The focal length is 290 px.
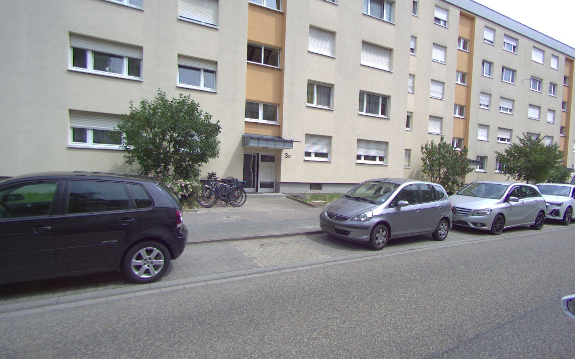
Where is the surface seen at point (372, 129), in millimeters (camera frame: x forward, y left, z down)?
(17811, -4982, -3048)

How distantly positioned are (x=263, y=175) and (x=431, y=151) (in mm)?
12945

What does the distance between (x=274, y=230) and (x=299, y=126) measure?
9101 millimetres

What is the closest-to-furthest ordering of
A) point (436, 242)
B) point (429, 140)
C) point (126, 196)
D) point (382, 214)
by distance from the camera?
1. point (126, 196)
2. point (382, 214)
3. point (436, 242)
4. point (429, 140)

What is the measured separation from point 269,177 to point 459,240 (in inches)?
391

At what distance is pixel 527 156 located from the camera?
23194 mm

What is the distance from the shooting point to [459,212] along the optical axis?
9.14 meters

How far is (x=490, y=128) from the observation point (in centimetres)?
2763

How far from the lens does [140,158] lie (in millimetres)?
10415

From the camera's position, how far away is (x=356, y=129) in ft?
56.7

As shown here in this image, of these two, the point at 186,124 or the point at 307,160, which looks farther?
the point at 307,160

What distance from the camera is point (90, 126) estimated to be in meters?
11.6

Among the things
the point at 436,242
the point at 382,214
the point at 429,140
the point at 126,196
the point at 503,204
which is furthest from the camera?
the point at 429,140

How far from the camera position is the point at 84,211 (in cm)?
376

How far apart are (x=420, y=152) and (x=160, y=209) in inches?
906

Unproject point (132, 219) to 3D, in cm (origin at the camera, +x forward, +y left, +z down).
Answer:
(400, 213, 49)

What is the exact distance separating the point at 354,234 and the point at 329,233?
1.17 metres

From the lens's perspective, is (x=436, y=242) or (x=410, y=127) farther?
(x=410, y=127)

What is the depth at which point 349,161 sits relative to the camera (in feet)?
56.4

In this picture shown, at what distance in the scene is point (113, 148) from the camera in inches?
465

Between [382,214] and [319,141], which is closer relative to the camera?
[382,214]

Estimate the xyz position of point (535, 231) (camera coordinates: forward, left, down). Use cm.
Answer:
(918, -766, 150)

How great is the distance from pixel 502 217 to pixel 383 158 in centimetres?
979
